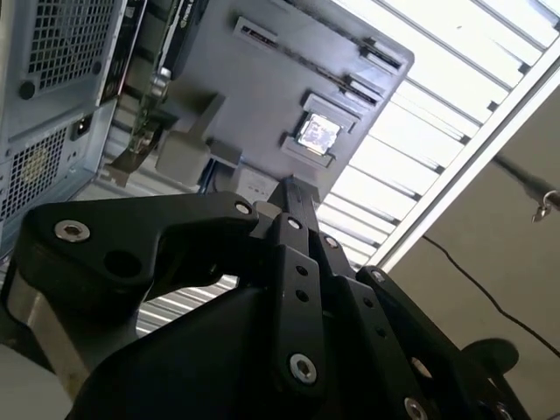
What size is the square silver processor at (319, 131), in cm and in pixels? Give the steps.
Real size ≈ 3.5 cm
Edges: (310, 150), (326, 118)
Size in the image = √((326 - 310)² + (150 - 118)²) = 36 px
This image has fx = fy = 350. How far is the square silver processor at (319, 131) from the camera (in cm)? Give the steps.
Distance from the camera = focal length · real size / size in the image = 350 · 3.5 / 36 = 34.0 cm
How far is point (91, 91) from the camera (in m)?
0.271
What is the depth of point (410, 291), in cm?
154.7
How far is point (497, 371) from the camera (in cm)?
182.7
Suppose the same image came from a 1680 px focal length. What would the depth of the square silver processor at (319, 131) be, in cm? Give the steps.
Distance from the camera = focal length · real size / size in the image = 1680 · 3.5 / 36 = 163.3 cm
